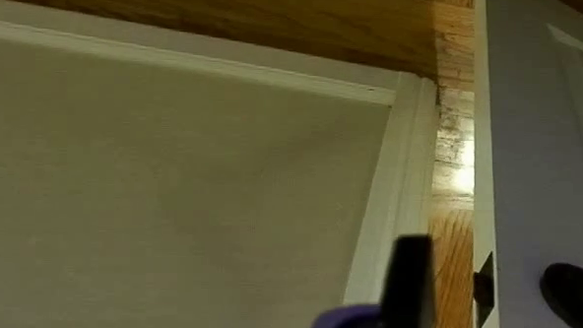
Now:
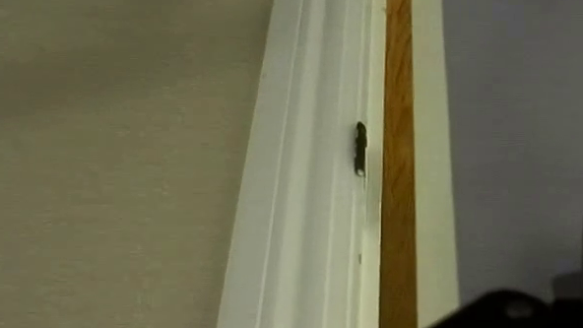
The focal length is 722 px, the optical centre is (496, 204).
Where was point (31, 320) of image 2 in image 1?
out of view
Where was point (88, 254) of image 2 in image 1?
out of view
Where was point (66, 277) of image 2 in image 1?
out of view
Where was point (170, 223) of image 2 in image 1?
out of view
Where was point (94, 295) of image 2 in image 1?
out of view
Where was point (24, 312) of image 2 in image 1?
out of view
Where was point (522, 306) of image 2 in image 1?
on the gripper
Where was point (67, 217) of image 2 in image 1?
out of view
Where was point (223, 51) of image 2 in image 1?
out of view
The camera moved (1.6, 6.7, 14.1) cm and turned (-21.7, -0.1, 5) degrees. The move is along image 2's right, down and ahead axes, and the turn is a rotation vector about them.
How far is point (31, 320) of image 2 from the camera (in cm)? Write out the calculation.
Same point in image 1: out of view, so can't triangulate
Depth: about 37.9 cm
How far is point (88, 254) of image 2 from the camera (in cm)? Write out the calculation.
Same point in image 1: out of view, so can't triangulate
Depth: about 40.2 cm
